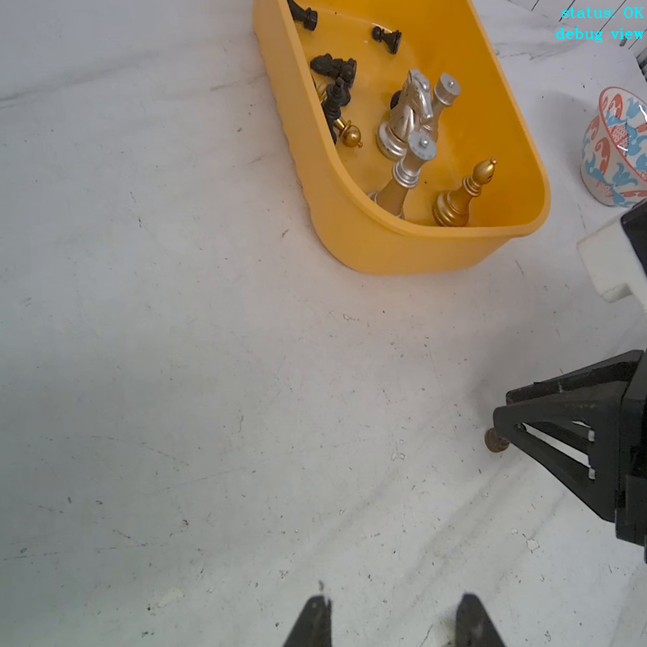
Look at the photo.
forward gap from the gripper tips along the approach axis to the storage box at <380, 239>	17.8 centimeters
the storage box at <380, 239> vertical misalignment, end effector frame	3.9 centimeters up
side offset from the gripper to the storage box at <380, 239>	0.2 centimeters left
